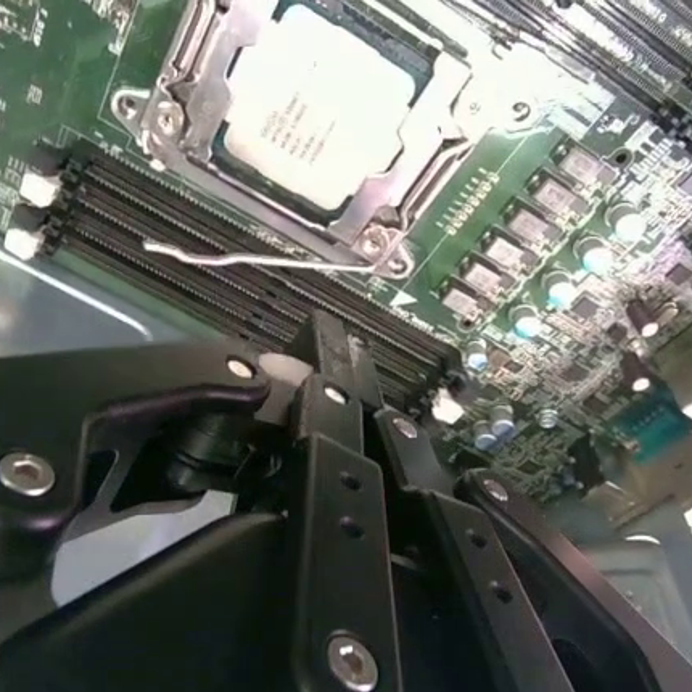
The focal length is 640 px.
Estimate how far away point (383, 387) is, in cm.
23.4
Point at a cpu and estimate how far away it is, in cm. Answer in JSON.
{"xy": [313, 113], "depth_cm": 17.2}
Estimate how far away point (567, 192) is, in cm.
17.7
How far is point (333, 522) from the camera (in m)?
0.08
